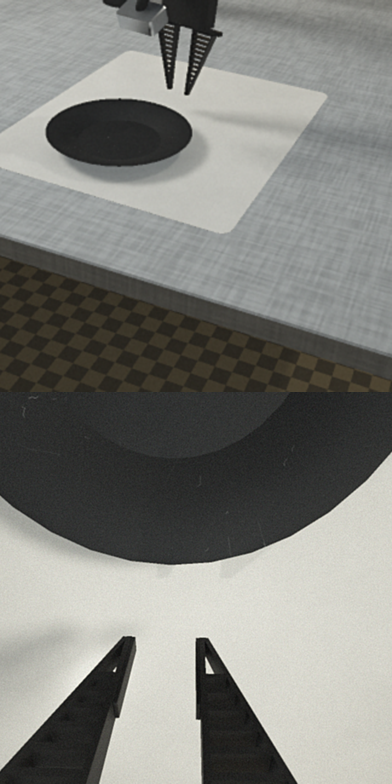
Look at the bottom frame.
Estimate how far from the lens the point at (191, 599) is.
I'd estimate 14.8 centimetres.
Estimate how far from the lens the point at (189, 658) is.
I'd estimate 16.0 centimetres.
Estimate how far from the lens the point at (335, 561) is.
I'd estimate 14.3 centimetres.
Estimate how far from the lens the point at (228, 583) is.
I'd estimate 14.6 centimetres.
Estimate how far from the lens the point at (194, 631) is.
I'd estimate 15.4 centimetres.
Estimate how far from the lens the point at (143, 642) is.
I'd estimate 15.6 centimetres.
